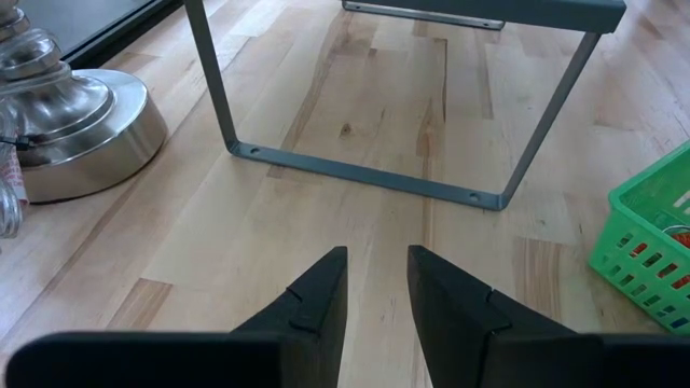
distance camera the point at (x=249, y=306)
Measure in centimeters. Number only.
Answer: 19.6
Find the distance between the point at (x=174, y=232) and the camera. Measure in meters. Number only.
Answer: 0.230
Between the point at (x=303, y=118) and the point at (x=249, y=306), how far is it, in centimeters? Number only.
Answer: 17.7
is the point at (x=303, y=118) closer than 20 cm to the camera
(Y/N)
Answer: N
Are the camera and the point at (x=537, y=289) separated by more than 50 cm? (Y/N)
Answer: N
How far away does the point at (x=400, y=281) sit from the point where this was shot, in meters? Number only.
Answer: 0.207
